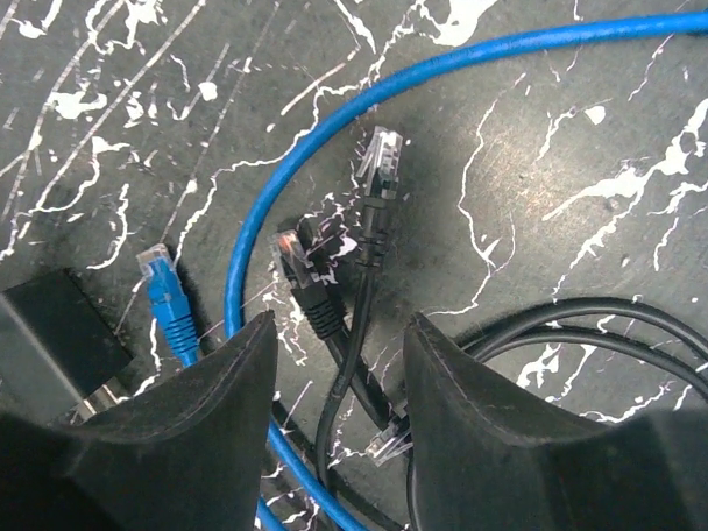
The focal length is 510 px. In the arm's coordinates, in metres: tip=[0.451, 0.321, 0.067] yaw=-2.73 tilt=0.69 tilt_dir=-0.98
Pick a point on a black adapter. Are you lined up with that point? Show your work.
Black adapter: at (55, 353)
Going straight down, the gripper lands at: (340, 278)
Error right in the picture ~ -0.100 m
Error up in the picture ~ -0.023 m
Picture right, in the arm's axes = (cos(yaw), sin(yaw)) = (cos(-2.73), sin(-2.73)) = (-0.916, -0.400)
Picture up, in the arm's axes = (-sin(yaw), cos(yaw)) = (0.400, -0.916)
Move = error right * picture right + error up * picture up = -0.100 * (-0.916, -0.400) + (-0.023) * (0.400, -0.916) = (0.082, 0.061) m
Goal = tip + move = (0.451, 0.321) + (0.082, 0.061) = (0.533, 0.382) m
Distance to move = sqrt(0.082**2 + 0.061**2) = 0.102 m
Lined up (within 0.02 m)? 0.102 >= 0.02, so no
